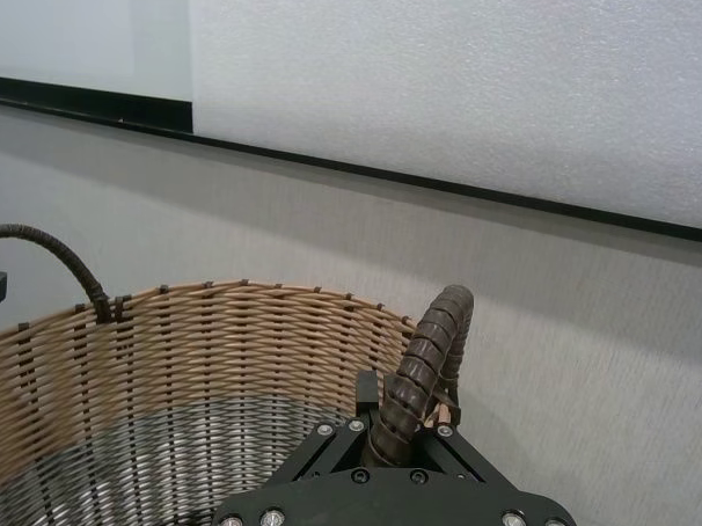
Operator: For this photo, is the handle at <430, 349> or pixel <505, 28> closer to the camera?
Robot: The handle at <430, 349>
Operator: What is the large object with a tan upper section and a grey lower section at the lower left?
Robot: A wicker basket
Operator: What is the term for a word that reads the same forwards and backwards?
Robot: A palindrome
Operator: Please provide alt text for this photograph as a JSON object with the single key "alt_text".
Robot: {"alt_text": "A black robotic gripper at the dark handle of a tan and grey wicker basket, in front of a pale wall"}
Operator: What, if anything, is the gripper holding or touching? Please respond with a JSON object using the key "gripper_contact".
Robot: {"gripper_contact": "a dark brown wrapped basket handle"}
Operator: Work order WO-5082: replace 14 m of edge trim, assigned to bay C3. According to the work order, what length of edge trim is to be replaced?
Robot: 14 m
